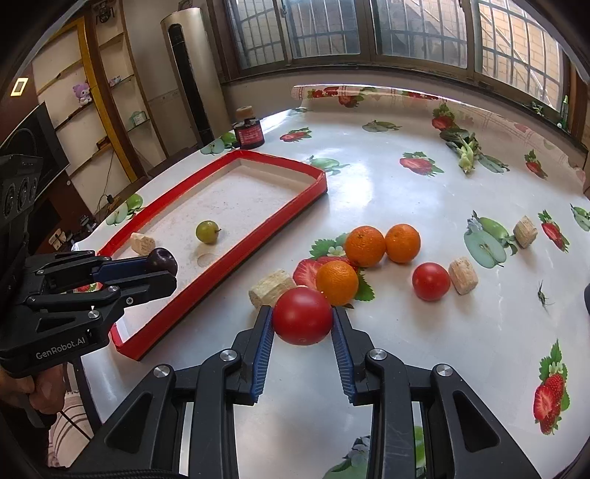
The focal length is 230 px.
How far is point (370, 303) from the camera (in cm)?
17.7
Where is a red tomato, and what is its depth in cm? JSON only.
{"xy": [302, 313], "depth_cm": 10.3}
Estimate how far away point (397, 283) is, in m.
0.184
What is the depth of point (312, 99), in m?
0.552
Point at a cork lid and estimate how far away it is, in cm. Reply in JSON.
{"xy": [244, 112], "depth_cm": 37.4}
